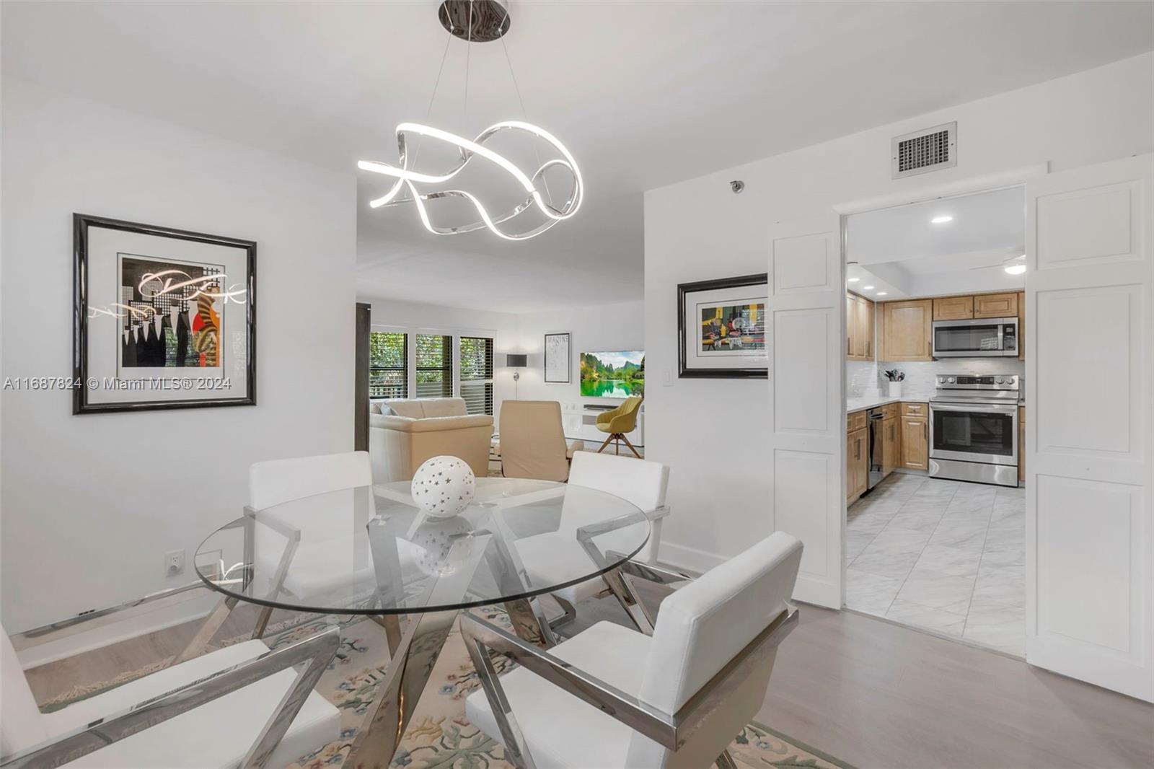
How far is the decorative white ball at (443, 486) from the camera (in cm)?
181.3
